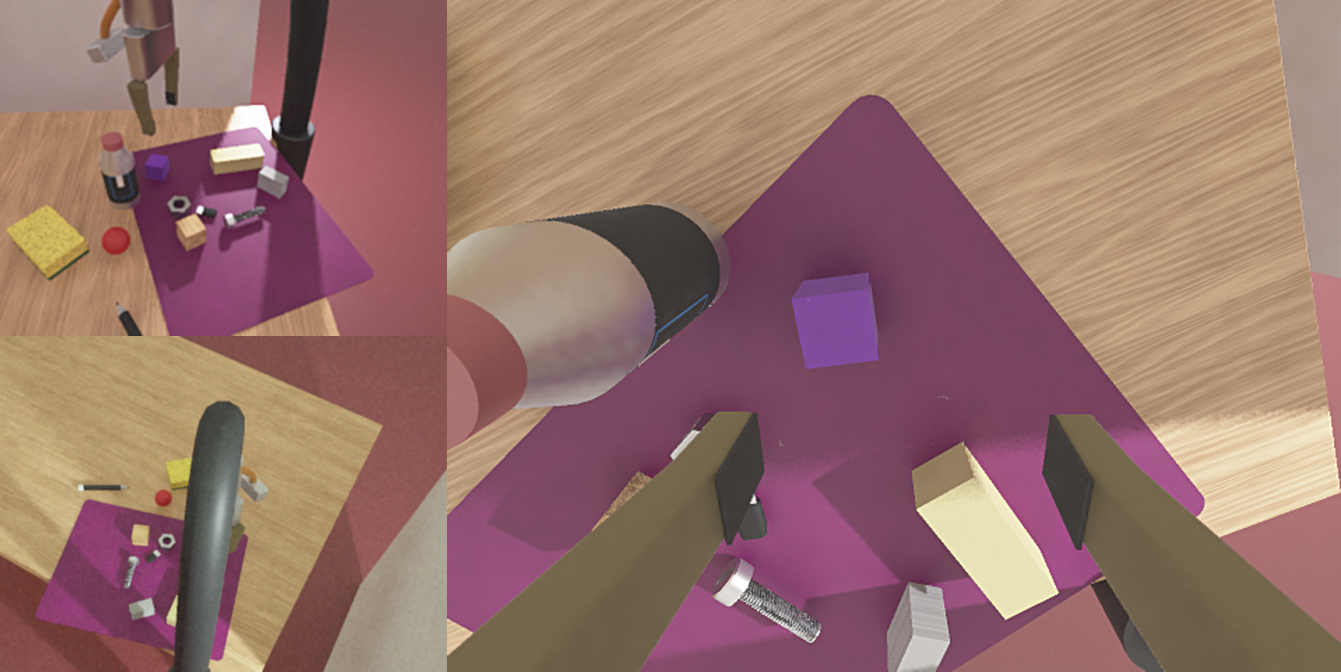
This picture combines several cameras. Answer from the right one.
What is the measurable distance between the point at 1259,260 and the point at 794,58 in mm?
230

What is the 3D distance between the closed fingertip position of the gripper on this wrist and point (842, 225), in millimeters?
117

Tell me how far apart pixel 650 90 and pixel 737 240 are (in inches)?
2.59

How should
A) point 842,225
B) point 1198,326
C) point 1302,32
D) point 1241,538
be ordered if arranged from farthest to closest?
1. point 1241,538
2. point 1302,32
3. point 1198,326
4. point 842,225

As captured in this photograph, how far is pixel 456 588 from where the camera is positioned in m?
0.263

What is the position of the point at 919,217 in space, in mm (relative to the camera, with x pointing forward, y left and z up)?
(201, -11, 53)

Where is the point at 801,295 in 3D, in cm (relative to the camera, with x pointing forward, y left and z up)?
(18.2, 3.8, 1.6)

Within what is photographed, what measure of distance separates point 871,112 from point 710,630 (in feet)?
1.021

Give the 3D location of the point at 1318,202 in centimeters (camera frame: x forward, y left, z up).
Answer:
(43.8, -41.4, 13.0)

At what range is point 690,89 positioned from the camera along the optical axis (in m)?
0.181

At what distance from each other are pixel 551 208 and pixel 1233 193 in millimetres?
302

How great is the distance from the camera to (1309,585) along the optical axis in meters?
1.479

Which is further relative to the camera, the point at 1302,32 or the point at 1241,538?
the point at 1241,538

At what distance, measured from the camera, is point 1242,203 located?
206 millimetres

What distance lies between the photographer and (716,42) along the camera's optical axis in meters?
0.176

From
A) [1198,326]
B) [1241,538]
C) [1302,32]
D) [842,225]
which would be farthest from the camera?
[1241,538]

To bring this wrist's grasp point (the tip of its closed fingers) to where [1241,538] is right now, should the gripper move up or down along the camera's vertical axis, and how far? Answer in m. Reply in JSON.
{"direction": "down", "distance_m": 0.598}

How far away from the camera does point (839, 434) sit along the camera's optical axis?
0.779ft

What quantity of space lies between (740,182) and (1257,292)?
9.85 inches

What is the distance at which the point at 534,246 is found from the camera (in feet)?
0.356

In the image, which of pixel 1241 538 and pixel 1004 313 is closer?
pixel 1004 313

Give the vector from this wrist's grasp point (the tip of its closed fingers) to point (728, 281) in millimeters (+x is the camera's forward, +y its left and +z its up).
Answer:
(92, 78, 52)

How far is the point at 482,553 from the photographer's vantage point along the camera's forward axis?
0.835 feet

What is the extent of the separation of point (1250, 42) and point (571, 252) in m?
0.257

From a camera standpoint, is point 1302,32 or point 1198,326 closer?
point 1198,326

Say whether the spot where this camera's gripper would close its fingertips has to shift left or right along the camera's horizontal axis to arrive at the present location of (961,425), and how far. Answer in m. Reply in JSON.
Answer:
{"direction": "right", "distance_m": 0.034}

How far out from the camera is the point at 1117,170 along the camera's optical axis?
0.199 meters
